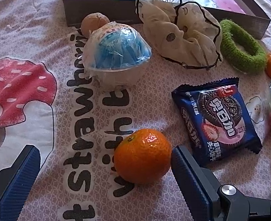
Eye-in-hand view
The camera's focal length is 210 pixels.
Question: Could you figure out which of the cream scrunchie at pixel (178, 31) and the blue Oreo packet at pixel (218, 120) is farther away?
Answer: cream scrunchie

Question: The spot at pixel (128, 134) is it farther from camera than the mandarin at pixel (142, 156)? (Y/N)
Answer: Y

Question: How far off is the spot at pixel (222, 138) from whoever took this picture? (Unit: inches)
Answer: 5.9

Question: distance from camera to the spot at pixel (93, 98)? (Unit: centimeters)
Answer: 17.2

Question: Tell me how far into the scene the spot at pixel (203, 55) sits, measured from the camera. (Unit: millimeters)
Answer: 190

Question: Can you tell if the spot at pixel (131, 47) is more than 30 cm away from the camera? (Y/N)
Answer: N

